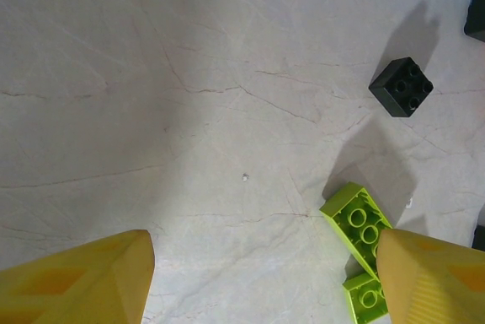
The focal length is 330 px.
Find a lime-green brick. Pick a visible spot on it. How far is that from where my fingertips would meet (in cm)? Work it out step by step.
Where the fingertips would meet: pixel (264, 247), depth ≈ 9.3 cm
Lime-green brick: pixel (352, 212), depth ≈ 22.4 cm
Forward = object depth - fingertip depth = 22.4 - 9.3 = 13.1 cm
Right of the fingertips ≈ 6.0 cm
Down from the fingertips ≈ 2.6 cm
Total distance = √(forward² + right² + down²) = √(13.1² + 6.0² + 2.6²) = 14.6 cm
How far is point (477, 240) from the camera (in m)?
0.277
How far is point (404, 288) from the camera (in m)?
0.078
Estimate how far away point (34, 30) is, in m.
0.188
